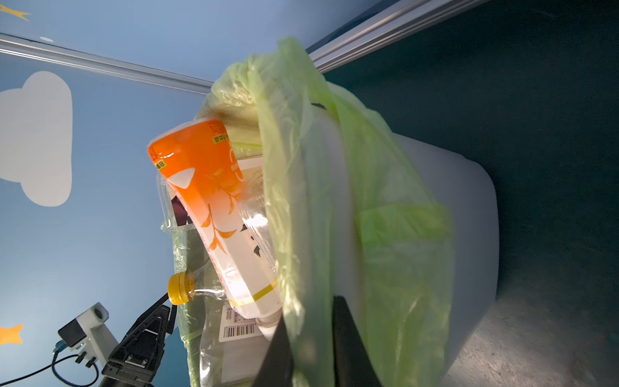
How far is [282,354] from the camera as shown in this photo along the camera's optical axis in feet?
0.22

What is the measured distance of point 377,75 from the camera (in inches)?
15.84

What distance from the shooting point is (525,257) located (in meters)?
0.26

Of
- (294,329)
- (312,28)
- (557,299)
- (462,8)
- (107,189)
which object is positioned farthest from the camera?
(107,189)

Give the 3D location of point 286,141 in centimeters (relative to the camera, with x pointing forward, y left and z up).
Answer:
(8.4, 0.8, 1.8)

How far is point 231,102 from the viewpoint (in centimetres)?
14.3

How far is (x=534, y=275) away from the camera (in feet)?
0.83

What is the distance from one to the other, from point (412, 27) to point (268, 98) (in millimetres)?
356

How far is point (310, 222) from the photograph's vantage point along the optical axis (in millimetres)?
83

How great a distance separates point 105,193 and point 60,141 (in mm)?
156

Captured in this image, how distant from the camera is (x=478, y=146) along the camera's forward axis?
0.28 meters

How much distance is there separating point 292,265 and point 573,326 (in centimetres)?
32.1

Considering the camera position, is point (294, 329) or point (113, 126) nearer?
point (294, 329)

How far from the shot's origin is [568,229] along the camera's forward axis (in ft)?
0.75

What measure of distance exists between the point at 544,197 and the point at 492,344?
0.17m

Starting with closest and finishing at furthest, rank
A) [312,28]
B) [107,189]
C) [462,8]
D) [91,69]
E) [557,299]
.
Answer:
[557,299] < [462,8] < [312,28] < [91,69] < [107,189]

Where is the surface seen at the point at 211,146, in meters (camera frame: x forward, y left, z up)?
(0.145, 0.062, 0.028)

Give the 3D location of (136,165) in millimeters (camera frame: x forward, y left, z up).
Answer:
(682, 514, 81)

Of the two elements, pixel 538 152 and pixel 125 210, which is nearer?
pixel 538 152

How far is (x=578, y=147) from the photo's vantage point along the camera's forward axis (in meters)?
0.22

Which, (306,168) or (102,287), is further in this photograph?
(102,287)

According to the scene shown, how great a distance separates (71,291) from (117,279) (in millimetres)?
99

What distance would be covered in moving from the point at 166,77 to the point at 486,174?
2.626 feet
